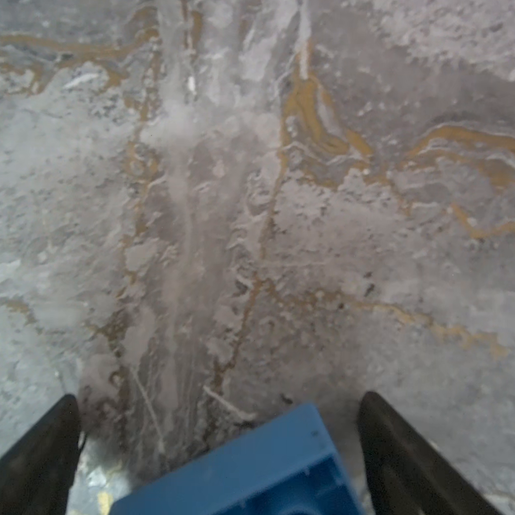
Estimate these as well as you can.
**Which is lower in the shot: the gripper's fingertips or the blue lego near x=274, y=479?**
the blue lego near x=274, y=479

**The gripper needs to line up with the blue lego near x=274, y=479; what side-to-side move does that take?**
1.2 cm to the right

